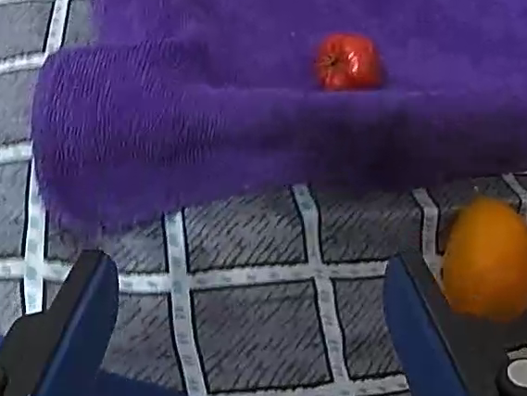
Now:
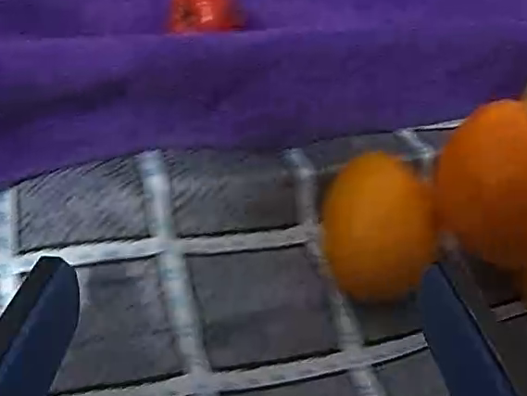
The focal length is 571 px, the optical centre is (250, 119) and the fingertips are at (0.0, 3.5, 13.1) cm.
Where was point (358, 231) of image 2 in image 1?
[474, 264]
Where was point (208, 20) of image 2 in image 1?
[355, 72]
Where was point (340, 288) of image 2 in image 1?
[457, 312]
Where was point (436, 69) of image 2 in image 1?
out of view
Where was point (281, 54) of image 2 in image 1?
[427, 112]
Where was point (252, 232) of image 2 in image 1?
[386, 261]
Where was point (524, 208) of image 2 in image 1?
out of view
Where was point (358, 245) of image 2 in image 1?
[474, 277]
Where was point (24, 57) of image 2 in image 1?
[211, 103]
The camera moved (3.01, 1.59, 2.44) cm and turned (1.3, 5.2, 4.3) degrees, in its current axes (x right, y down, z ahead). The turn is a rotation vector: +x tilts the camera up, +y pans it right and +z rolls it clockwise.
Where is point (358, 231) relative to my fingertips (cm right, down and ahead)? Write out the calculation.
Match in image 1: (474, 264)
Lens distortion: too large to triangulate
Depth by eye ≈ 13.7 cm
Right of the camera = (x - centre x) * depth / focal length = (358 - 250) * 13.7 / 571 = 2.6 cm
Down from the camera = (y - centre y) * depth / focal length = (231 - 119) * 13.7 / 571 = 2.7 cm
From the fingertips = (right, down, depth) - fingertips = (2.6, 2.7, 13.7) - (0.0, 3.5, 13.1) = (2.6, -0.8, 0.6) cm
Would closing now pinch that exact spot? maybe
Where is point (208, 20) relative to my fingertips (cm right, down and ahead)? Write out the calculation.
Match in image 1: (355, 72)
Lens distortion: small
Corrected for the turn = (355, 72) rotated by (-1.3, -5.2, -4.3) degrees = (299, 80)
Disparity in x = 299 - 208 = 91 px
Pixels from centre = 299 - 250 = 49 px
Depth = (focal length * move right - pixels from centre * move ahead) / disparity = (571 * 3.01 - 49 * 2.44) / 91 = (1718.71 - 119.56) / 91 = 1599.15 / 91 = 17.6 cm
Right of the camera = (x - centre x) * depth / focal length = (208 - 250) * 17.6 / 571 = -1.3 cm
Down from the camera = (y - centre y) * depth / focal length = (20 - 119) * 17.6 / 571 = -3.1 cm
From the fingertips = (right, down, depth) - fingertips = (-1.3, -3.1, 17.6) - (0.0, 3.5, 13.1) = (-1.3, -6.6, 4.5) cm
Would closing now pinch that exact spot? no
